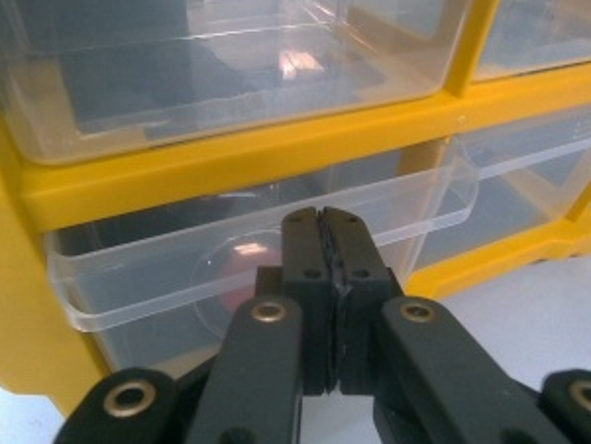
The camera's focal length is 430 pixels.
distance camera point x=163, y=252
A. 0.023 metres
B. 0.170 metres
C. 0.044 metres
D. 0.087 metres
D
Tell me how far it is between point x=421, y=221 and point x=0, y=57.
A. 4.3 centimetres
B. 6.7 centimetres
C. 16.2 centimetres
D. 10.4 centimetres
D
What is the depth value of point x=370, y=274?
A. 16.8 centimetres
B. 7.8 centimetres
B
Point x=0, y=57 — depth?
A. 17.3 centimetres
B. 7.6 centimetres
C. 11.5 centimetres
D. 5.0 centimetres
B
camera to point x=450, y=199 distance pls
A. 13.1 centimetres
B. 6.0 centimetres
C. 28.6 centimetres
A
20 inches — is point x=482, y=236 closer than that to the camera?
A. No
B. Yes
B
